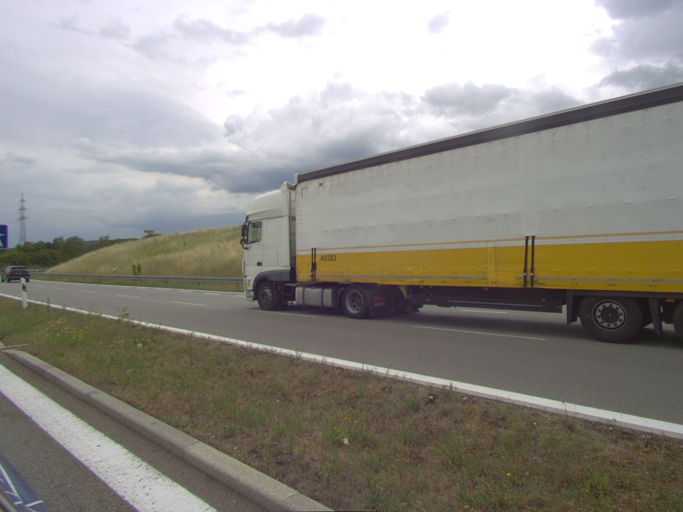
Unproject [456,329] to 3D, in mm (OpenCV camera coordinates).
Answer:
(2453, 1518, 9134)

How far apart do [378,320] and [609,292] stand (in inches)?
191

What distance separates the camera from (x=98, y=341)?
8583 millimetres

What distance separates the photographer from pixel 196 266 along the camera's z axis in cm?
3609

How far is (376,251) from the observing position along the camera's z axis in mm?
10553

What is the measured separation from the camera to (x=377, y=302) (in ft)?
35.6

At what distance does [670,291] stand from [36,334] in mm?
12201

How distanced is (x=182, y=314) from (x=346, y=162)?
6555mm

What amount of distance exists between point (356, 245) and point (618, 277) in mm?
5740

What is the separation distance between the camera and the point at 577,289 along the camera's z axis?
8.01m

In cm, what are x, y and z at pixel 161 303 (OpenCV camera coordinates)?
(-734, 188, 1728)

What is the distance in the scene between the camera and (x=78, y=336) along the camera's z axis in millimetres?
8142

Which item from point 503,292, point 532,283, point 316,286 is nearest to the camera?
point 532,283

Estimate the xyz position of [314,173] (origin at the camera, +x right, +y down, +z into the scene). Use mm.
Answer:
(-757, -2264, 12031)

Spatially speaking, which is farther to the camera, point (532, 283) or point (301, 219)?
point (301, 219)

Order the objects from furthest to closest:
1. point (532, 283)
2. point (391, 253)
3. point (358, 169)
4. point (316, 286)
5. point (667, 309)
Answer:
point (316, 286) → point (358, 169) → point (391, 253) → point (532, 283) → point (667, 309)

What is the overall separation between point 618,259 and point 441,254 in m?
3.26

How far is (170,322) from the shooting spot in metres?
10.9

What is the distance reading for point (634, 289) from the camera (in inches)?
276

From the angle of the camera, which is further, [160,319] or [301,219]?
[301,219]

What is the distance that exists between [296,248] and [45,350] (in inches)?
271

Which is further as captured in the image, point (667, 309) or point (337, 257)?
point (337, 257)

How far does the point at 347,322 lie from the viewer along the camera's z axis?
1041 cm
